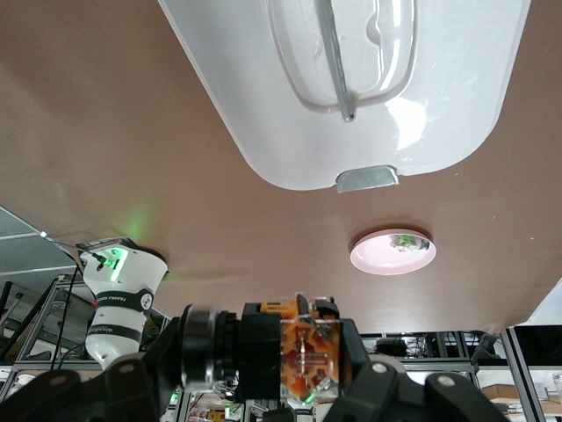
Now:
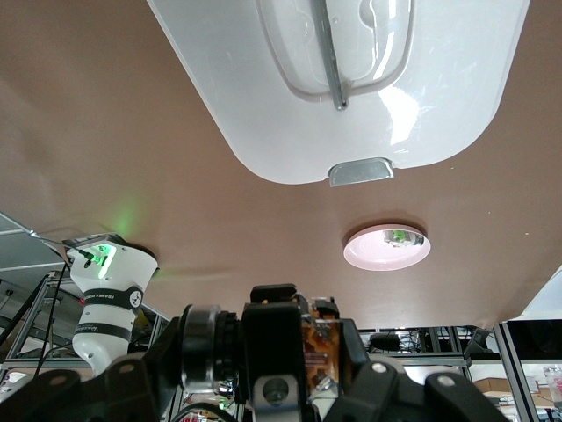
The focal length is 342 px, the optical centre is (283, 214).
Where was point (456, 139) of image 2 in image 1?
[458, 147]
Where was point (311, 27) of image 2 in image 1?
[321, 45]
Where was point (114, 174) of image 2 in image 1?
[128, 180]
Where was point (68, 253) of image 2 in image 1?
[81, 256]
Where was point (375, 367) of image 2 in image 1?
on the gripper
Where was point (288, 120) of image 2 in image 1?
[298, 130]
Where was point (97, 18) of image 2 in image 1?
[116, 33]
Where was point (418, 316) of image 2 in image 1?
[424, 321]
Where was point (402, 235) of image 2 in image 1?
[408, 239]
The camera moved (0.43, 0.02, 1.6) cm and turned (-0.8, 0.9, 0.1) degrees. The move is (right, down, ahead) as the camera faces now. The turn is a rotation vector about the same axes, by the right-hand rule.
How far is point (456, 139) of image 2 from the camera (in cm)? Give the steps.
Match in image 1: (458, 147)
Lens distortion: small
Corrected for the turn = (458, 147) rotated by (0.8, -0.9, -0.1) degrees = (452, 142)
Parallax in x = 452 - 456 = -4 px, too small to triangulate
Depth by eye ≈ 29.8 cm
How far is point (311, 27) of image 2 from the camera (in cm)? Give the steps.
Match in image 1: (321, 45)
Lens distortion: small
Corrected for the turn = (321, 45) rotated by (0.8, -0.9, -0.1) degrees = (316, 39)
Parallax in y = 39 - 27 = 12 px
Pixels from centre = 39 - 214 = -175 px
Depth = (focal length · move down - pixels from centre · move ahead) / parallax = (342 · 0.02 - (-175) · 1.6) / 12 = (6.84 - (-280)) / 12 = 286.84 / 12 = 23.9 cm
